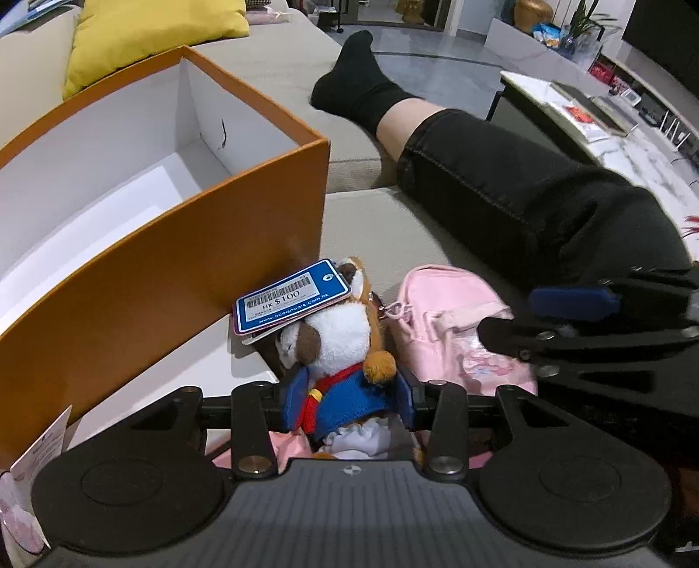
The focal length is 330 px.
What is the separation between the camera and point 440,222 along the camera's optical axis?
10.81 inches

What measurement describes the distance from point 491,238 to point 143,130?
29.2 cm

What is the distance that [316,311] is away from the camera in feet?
0.49

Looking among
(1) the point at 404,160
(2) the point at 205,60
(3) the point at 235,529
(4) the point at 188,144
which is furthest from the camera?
(1) the point at 404,160

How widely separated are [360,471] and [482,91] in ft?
6.24

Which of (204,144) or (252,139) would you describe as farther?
(204,144)

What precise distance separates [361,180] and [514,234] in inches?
5.99

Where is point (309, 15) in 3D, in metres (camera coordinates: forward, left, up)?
(1.212, 0.207, 1.428)

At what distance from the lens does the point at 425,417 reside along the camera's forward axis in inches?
3.78

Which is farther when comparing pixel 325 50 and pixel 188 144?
pixel 325 50

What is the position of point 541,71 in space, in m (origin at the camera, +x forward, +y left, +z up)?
(1.569, -1.307, 1.534)

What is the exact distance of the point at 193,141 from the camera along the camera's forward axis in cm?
24.8

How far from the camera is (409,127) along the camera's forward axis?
300 millimetres

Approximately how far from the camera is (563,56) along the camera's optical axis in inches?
54.32

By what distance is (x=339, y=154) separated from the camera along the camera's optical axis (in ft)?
1.00

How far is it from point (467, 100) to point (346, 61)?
1276 mm

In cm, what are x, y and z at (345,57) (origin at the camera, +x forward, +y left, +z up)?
(38.6, 0.8, 34.4)

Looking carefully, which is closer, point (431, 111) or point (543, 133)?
point (431, 111)

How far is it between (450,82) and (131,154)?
5.685ft

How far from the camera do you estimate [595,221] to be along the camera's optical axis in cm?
16.8

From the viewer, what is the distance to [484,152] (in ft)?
0.77

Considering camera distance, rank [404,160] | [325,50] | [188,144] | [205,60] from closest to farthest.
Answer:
1. [205,60]
2. [188,144]
3. [404,160]
4. [325,50]

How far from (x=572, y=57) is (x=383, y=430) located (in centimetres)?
248.3
